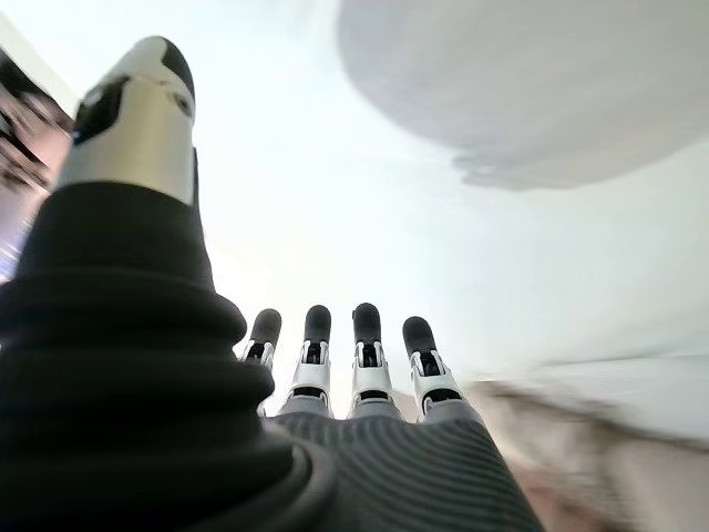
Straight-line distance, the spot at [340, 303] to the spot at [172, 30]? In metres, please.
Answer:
around 0.514m
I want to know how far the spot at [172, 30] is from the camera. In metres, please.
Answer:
around 0.315m
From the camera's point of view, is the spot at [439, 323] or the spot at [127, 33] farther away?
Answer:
the spot at [439, 323]
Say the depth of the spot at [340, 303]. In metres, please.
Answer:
around 0.697m
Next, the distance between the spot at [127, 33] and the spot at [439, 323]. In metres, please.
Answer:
around 0.593m
